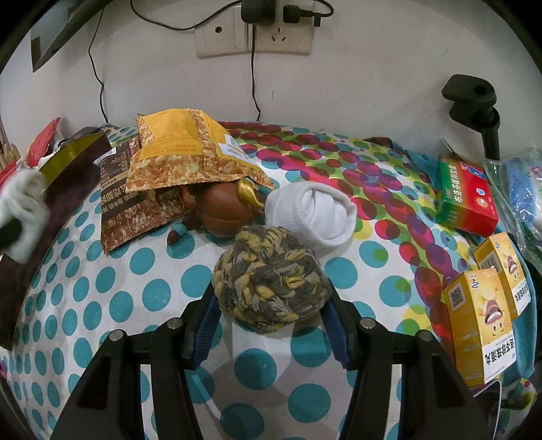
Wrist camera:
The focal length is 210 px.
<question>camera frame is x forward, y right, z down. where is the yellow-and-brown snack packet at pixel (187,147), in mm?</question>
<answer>(123, -56, -55)</answer>
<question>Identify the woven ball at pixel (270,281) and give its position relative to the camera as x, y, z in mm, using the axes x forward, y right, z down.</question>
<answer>(82, 0, 21)</answer>
